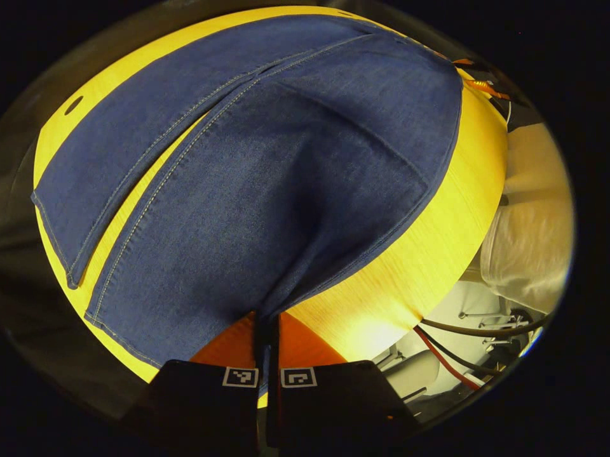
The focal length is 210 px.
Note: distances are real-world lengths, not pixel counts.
* **direct distance the spot at column 262, row 181–the spot at column 101, row 205:** 15 cm
* **the spot at column 370, row 138 observed depth:** 13 cm
* **camera depth of the spot at column 240, row 112:** 12 cm
* **Euclidean the spot at column 240, row 112–the spot at column 153, row 345:** 23 cm
* **depth reading for the spot at column 101, row 205:** 11 cm
* **camera-to-spot at column 153, row 345 distance:** 11 cm
* **the spot at column 262, row 181 observed depth:** 12 cm
* **3D dist the spot at column 110, row 224 to the spot at column 370, row 138:** 22 cm
